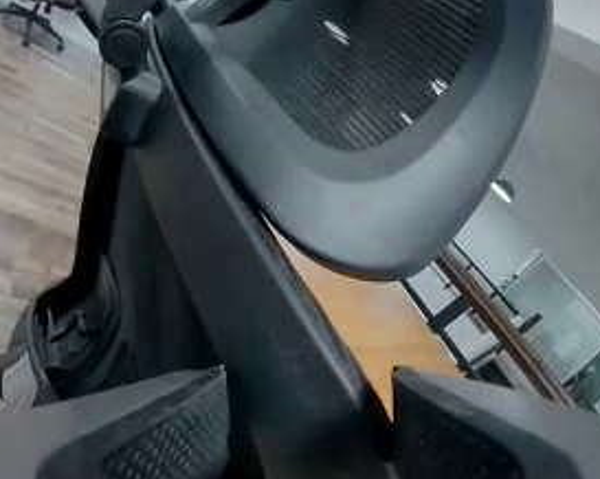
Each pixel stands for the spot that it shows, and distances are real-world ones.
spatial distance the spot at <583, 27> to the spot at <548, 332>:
19.2ft
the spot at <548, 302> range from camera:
17.2ft
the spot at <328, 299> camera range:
2.9ft
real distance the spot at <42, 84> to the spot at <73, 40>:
3.4ft
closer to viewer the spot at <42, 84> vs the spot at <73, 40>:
the spot at <42, 84>
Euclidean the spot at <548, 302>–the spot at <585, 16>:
19.0ft
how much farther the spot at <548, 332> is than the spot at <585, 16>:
13.4ft
